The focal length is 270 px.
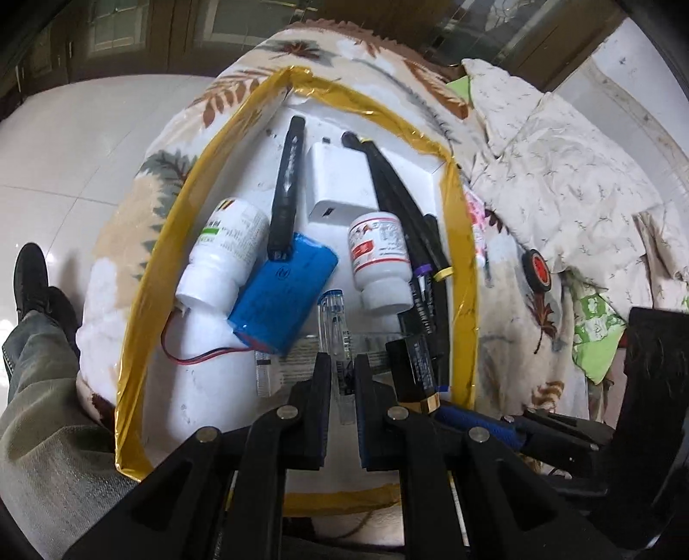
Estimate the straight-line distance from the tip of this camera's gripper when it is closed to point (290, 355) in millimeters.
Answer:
27

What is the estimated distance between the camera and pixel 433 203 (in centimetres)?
24.4

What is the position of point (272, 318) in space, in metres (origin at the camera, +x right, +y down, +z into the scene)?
(-0.034, 0.014, 0.124)

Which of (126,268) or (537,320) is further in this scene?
(537,320)

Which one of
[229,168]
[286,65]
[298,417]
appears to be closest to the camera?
[298,417]

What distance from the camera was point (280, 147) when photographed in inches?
7.24

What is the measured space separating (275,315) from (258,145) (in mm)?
138

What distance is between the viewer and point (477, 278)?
0.179 meters

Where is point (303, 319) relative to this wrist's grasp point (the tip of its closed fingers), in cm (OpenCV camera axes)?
(-2.0, -2.0, 0.3)

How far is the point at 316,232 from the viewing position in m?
0.175

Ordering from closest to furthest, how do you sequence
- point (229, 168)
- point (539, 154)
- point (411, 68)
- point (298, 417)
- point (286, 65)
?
point (298, 417)
point (229, 168)
point (286, 65)
point (539, 154)
point (411, 68)

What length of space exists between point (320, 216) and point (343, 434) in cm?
13.9

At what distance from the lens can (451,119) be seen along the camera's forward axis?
351mm

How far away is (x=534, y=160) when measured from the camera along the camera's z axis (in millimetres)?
298

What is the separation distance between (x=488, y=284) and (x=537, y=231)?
0.152m

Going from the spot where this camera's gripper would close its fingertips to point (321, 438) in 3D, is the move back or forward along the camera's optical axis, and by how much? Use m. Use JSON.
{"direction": "back", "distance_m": 0.058}

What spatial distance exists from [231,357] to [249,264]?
0.050 meters

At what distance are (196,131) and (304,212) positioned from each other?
128mm

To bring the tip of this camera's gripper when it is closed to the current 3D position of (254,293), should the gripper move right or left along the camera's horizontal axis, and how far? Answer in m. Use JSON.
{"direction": "left", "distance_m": 0.043}

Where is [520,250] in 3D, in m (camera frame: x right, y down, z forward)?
(0.240, -0.053, 0.295)

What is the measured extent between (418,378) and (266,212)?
0.136 metres

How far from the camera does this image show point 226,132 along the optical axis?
124 millimetres

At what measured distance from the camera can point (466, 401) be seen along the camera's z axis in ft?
0.499

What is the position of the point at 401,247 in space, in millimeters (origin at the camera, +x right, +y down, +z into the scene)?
(36, -26, 159)

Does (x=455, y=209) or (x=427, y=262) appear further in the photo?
(x=455, y=209)

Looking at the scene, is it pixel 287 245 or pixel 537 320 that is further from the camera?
pixel 537 320

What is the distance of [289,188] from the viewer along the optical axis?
0.149 meters
